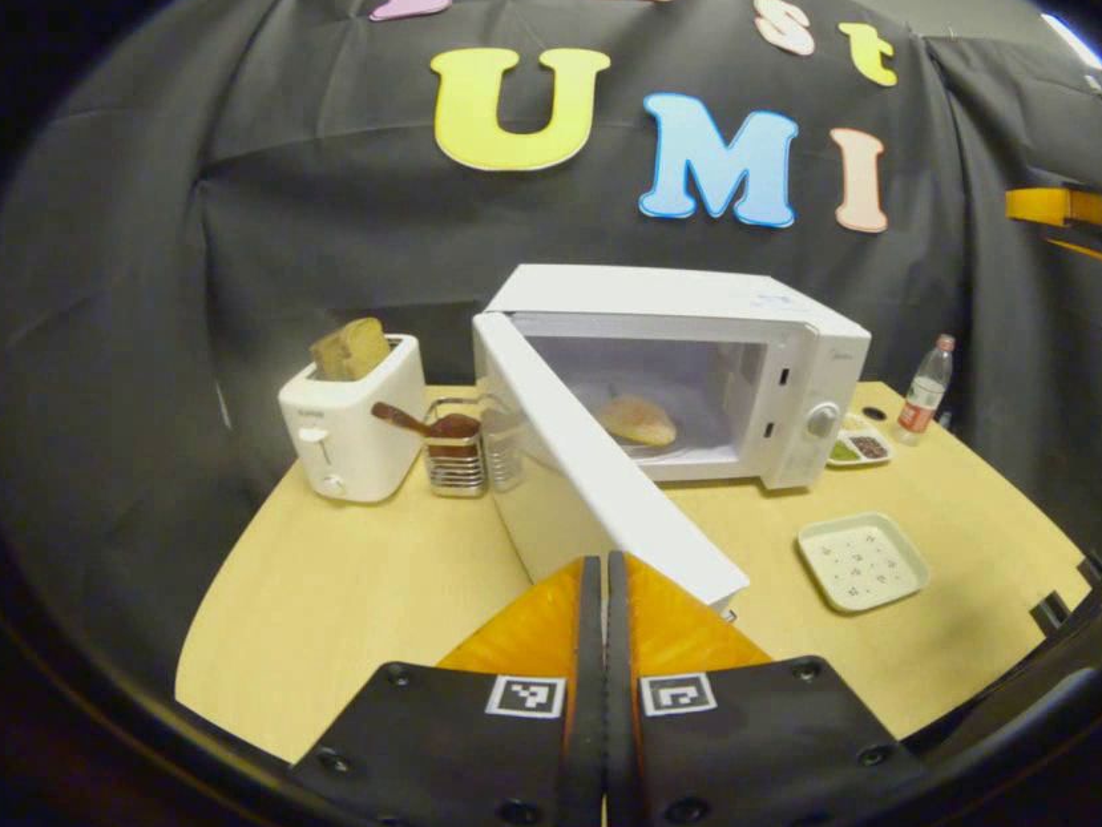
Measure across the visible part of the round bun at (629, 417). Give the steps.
Real size ≈ 11.9 cm
Opposite edges: (604, 405), (674, 440)
Apparent size = √((674 − 604)² + (440 − 405)²) = 78 px
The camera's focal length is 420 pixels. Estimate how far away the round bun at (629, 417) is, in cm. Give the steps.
Distance = focal length × real size / apparent size = 420 × 11.9 / 78 = 64.1 cm
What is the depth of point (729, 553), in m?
0.456
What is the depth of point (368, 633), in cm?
29.6
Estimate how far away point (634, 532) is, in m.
0.147
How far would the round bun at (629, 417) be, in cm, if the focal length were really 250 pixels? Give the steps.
Distance = focal length × real size / apparent size = 250 × 11.9 / 78 = 38.1 cm
